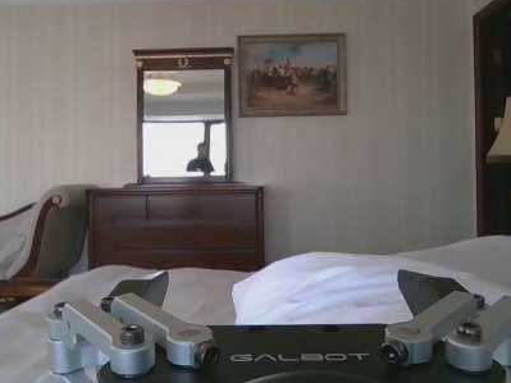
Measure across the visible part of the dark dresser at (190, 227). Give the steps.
Physical span ≈ 109.0 cm
Edges: (89, 227), (263, 227)
Span in pixels = 263 − 89 = 174 px
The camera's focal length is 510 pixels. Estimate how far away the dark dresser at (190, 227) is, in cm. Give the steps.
Distance = focal length × physical span ÷ span in pixels = 510 × 109.0 ÷ 174 = 319.5 cm
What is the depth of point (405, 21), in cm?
357.0
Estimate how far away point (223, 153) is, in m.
3.564
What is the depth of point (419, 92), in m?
3.560
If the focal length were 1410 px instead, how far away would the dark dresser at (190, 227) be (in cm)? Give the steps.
Distance = focal length × physical span ÷ span in pixels = 1410 × 109.0 ÷ 174 = 883.3 cm
